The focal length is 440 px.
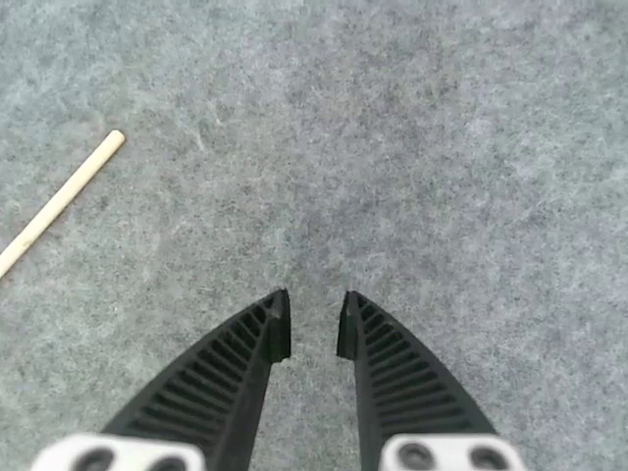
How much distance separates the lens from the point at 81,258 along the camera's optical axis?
0.556 ft

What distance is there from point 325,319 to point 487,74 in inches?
4.39

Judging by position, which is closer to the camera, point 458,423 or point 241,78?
point 458,423

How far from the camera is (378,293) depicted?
0.16 meters

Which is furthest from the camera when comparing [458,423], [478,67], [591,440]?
[478,67]

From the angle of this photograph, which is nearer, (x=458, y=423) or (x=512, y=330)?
(x=458, y=423)

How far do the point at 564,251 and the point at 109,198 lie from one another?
0.17 m

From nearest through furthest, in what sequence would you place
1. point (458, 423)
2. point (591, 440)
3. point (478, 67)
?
point (458, 423)
point (591, 440)
point (478, 67)

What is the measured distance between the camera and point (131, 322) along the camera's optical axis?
0.16 m

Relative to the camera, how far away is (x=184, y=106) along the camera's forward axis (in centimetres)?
17.7

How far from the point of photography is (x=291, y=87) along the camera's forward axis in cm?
17.5

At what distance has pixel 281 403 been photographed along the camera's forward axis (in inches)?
6.11

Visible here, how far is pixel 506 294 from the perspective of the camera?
0.514 feet

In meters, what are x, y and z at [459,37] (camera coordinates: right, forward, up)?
(0.059, 0.174, 0.075)

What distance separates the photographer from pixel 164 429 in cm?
8.1

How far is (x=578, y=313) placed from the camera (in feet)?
0.51

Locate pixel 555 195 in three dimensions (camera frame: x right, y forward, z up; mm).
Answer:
(89, 162, 13)

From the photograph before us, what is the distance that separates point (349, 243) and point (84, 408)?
111 millimetres

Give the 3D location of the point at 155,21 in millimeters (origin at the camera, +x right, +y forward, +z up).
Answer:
(-64, 185, 87)

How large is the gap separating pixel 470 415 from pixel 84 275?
0.14 meters

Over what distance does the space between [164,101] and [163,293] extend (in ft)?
0.25

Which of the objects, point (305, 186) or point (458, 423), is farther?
point (305, 186)
